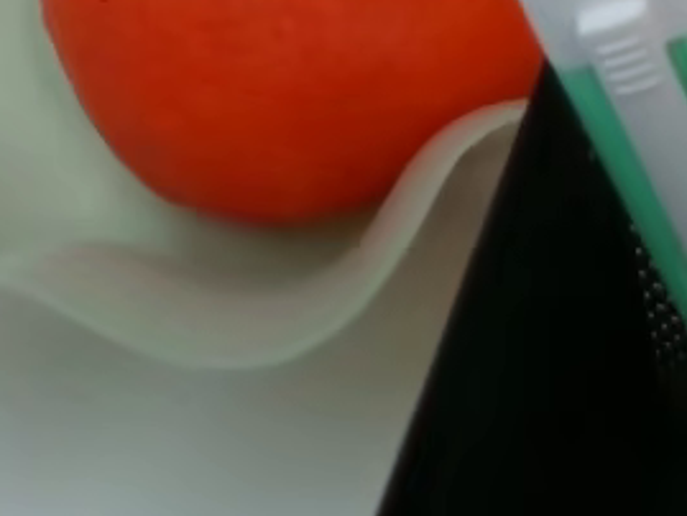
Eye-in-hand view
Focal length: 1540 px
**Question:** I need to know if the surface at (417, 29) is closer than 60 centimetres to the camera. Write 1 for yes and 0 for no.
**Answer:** 1

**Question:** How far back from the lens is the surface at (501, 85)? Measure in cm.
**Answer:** Around 23 centimetres

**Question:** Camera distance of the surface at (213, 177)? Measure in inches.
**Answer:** Around 10 inches

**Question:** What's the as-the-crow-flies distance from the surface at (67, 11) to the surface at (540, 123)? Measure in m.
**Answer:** Around 0.12 metres

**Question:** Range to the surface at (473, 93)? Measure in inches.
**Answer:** Around 9 inches

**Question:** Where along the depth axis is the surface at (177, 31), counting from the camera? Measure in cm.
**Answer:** Around 23 centimetres

